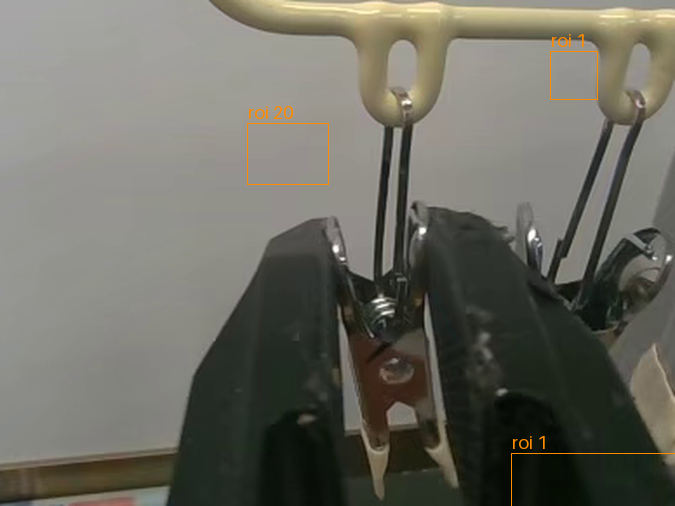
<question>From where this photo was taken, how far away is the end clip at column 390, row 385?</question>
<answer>Approx. 12.2 cm.</answer>
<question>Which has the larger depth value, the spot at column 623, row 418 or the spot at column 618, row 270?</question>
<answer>The spot at column 618, row 270.</answer>
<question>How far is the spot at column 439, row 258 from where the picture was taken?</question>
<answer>Approx. 8.6 cm.</answer>
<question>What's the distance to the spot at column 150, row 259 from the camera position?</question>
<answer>Approx. 75.3 cm.</answer>
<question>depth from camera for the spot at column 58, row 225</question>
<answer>Approx. 71.0 cm.</answer>
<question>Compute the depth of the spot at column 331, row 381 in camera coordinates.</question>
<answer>Approx. 7.1 cm.</answer>
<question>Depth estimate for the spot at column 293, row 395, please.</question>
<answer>Approx. 7.0 cm.</answer>
